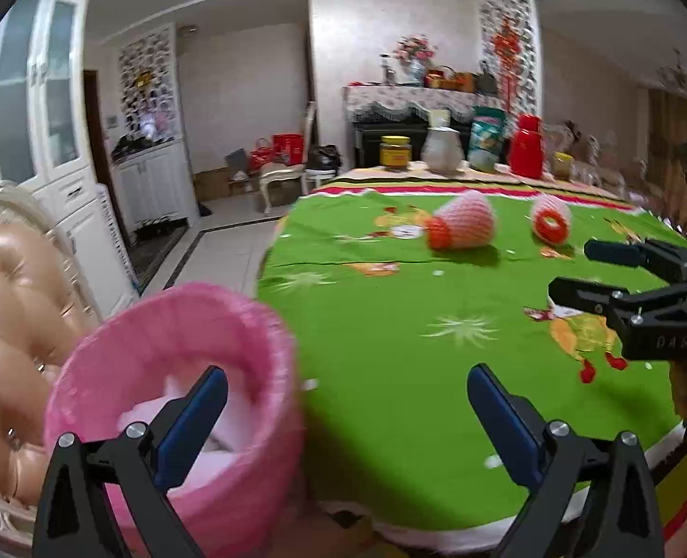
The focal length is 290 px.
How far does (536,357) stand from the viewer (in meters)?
0.217

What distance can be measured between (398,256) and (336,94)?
103.51 inches

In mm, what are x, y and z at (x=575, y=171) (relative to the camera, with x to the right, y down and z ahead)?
(2543, -1211, 2296)

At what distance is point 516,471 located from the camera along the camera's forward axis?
0.204 ft

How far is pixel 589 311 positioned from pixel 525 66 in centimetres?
290.7

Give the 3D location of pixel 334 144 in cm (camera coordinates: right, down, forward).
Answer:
(-8.6, -129.7, 261.0)

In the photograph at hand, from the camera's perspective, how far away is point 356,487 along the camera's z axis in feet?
0.578

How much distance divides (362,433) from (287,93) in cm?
399.6

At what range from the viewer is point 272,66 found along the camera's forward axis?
296.3 centimetres

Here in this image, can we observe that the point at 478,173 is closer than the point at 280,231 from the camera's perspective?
No

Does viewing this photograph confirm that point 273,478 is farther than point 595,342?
No

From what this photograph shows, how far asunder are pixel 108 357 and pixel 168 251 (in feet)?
8.427

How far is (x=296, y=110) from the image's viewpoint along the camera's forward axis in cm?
333.7

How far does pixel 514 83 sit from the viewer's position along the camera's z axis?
1.929 metres

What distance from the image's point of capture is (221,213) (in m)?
3.164

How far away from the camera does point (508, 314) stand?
26.8 cm

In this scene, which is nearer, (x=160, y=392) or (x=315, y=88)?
(x=160, y=392)
